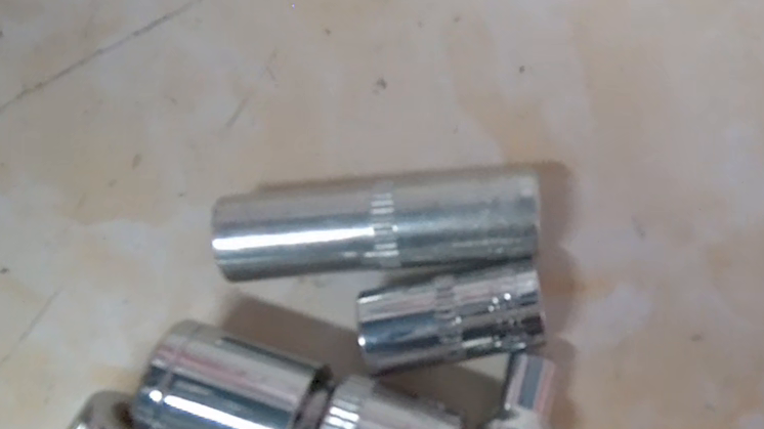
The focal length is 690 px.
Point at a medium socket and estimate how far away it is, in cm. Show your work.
Location: (429, 217)
Opposite edges: (212, 236), (539, 212)
Span in the image = √((539 - 212)² + (236 - 212)²) = 328 px
Physical span ≈ 4.6 cm
Depth = focal length · physical span / span in the image = 690 · 4.6 / 328 = 9.7 cm
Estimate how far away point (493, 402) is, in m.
0.104
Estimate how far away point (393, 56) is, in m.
0.108
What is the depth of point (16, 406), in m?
0.107
